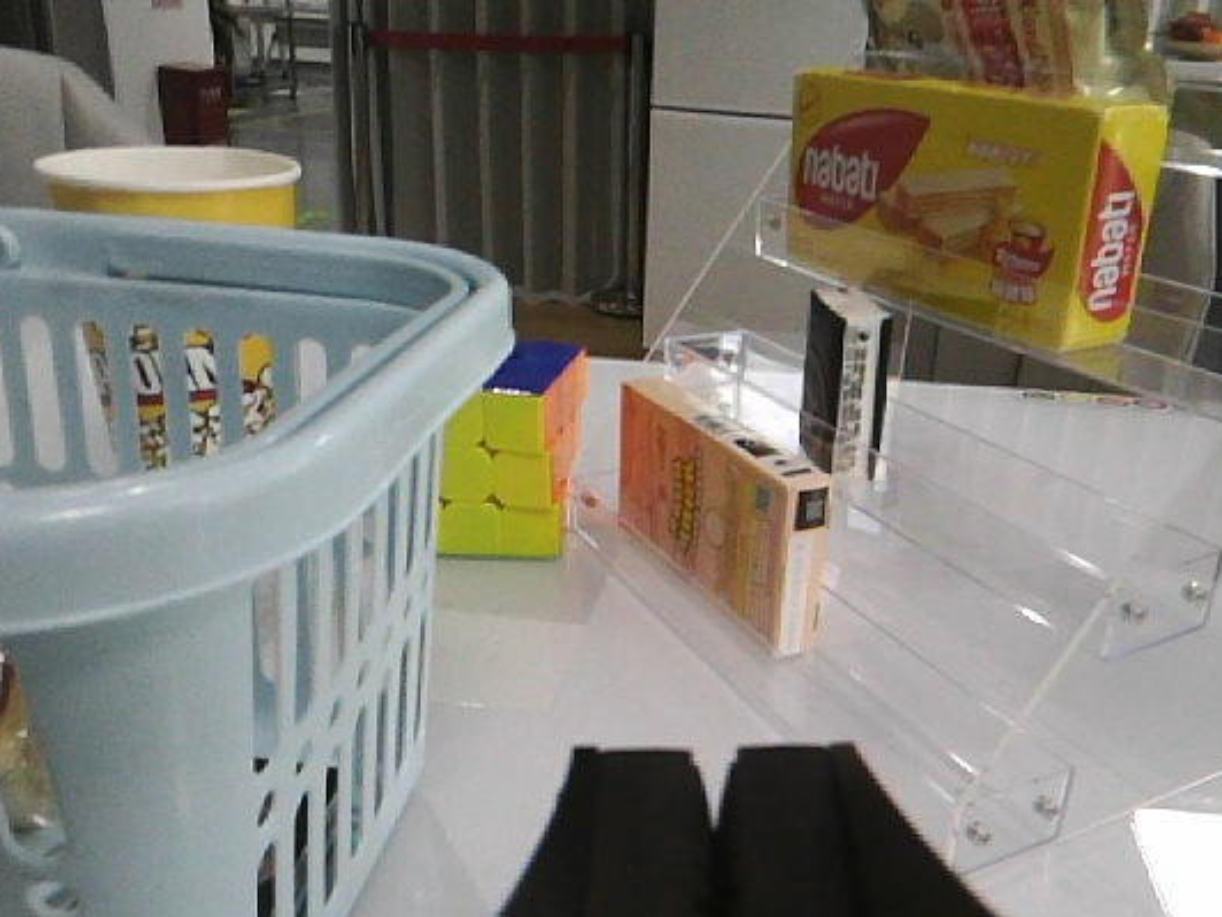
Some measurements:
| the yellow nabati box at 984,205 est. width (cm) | 9 |
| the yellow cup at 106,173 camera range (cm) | 56 |
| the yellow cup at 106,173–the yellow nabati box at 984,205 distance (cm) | 42 |
